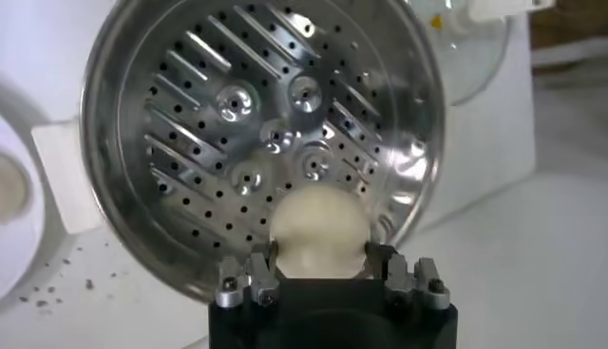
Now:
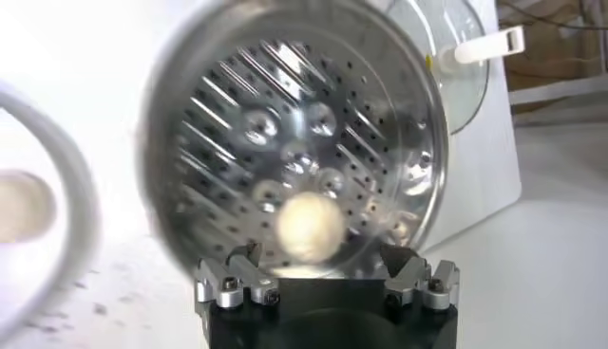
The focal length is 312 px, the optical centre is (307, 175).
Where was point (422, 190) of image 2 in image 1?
[415, 173]
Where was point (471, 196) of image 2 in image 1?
[478, 170]
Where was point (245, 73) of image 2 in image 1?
[216, 42]
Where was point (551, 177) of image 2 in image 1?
[569, 148]
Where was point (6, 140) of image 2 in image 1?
out of view
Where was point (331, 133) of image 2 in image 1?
[316, 109]
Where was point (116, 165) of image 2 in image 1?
hidden
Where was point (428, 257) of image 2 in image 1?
[428, 233]
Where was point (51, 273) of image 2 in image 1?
[36, 251]
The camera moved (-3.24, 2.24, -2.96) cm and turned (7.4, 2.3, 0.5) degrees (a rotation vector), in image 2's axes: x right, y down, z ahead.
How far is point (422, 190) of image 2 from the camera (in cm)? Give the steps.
Match in image 1: (415, 173)
Lens distortion: small
Without the rotation = (415, 173) rotated by (-7.4, -2.3, -0.5) degrees = (402, 212)
Shift in y = 212 − 190 = 22 px
Pixels from centre = 212 − 175 = 37 px
Depth = (focal length × move down − pixels from centre × move ahead) ÷ shift = (312 × 2.24 − 37 × (-2.96)) ÷ 22 = (698.88 − (-109.52)) ÷ 22 = 808.4 ÷ 22 = 36.7 cm
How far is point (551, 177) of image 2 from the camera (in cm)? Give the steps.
Match in image 1: (569, 148)
Lens distortion: small
Without the rotation = (569, 148) rotated by (-7.4, -2.3, -0.5) degrees = (547, 186)
Shift in y = 186 − 177 = 9 px, too small to triangulate
Depth by eye ≈ 81.5 cm
